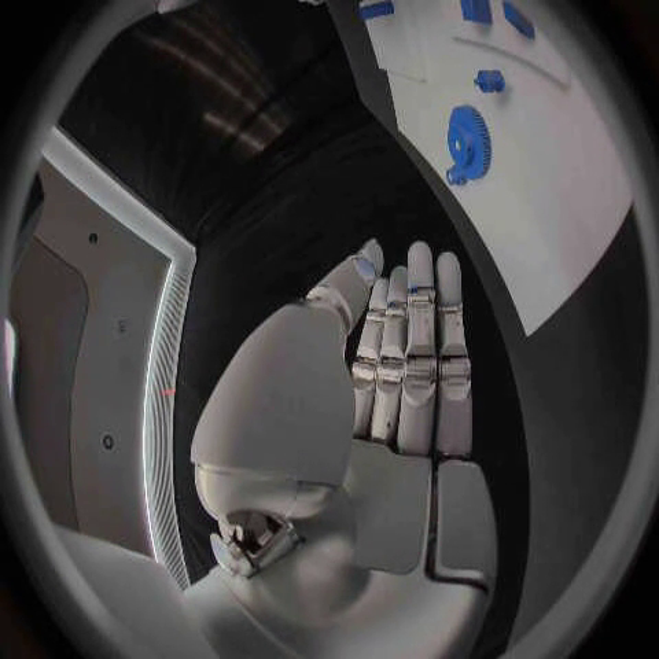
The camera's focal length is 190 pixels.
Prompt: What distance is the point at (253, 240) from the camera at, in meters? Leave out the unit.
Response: 1.179

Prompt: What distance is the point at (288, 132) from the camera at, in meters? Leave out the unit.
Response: 1.076

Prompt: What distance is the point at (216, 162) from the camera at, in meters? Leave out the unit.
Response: 1.133

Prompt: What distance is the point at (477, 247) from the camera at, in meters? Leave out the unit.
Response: 0.198

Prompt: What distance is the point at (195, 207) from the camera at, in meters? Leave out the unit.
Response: 1.392

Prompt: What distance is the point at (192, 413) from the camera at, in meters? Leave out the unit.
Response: 1.095

